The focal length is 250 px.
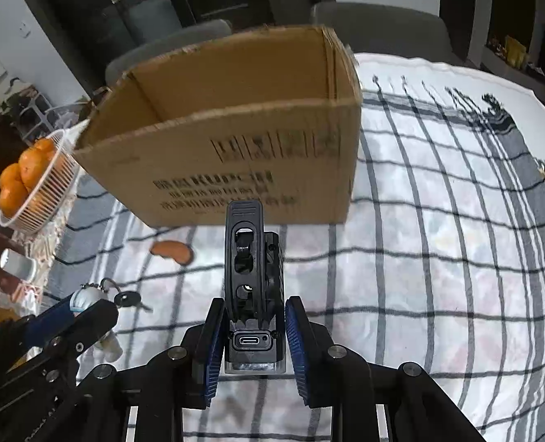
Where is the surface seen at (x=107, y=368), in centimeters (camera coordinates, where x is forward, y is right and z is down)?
(5.7, -5.2, 4.6)

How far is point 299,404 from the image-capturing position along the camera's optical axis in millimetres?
173

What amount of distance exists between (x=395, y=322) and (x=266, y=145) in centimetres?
18.3

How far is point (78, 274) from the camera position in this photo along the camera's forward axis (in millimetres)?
278

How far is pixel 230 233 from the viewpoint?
10.0cm

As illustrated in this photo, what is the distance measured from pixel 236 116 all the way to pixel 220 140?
2.3 cm

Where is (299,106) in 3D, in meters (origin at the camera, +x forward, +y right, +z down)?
(0.129, 0.016, -0.063)

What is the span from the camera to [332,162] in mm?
169

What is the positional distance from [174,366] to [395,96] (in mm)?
448

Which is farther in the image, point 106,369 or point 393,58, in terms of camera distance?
point 393,58

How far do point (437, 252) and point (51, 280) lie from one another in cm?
50.8

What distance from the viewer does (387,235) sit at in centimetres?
23.7

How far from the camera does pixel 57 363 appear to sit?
64 millimetres

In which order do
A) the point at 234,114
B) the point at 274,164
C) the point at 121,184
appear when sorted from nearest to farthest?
the point at 234,114 → the point at 274,164 → the point at 121,184

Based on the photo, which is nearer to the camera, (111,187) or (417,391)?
(417,391)

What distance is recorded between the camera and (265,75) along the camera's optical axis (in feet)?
0.81

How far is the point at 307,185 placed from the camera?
0.636 ft

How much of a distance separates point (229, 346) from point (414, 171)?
0.28m

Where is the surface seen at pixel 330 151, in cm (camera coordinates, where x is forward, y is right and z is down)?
(15.9, 3.8, -4.6)

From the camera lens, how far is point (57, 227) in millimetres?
343

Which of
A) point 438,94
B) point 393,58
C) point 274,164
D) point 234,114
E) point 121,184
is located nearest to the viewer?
point 234,114

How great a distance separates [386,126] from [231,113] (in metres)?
0.27

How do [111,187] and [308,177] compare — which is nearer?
[308,177]
